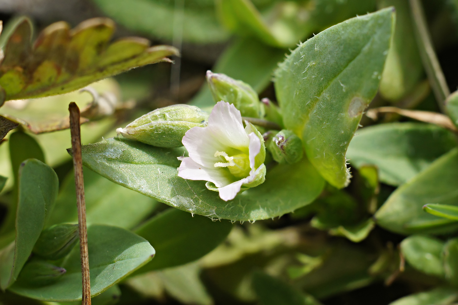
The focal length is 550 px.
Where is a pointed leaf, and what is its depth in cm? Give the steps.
Location: (194, 194)
Opposite edges: (84, 161), (316, 196)
Size in pixels = √((316 − 84)² + (196 − 161)²) = 235 px
Physical size ≈ 1.9 cm
Depth = focal length × physical size ÷ size in pixels = 550 × 1.9 ÷ 235 = 4.4 cm
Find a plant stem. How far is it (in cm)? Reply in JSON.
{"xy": [262, 123], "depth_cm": 5.1}
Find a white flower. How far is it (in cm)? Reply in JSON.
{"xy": [224, 153], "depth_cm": 4.5}
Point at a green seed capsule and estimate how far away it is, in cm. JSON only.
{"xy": [165, 125], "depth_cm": 4.5}
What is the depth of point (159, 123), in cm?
4.5
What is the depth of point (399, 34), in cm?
6.7
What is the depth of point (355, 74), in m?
0.042
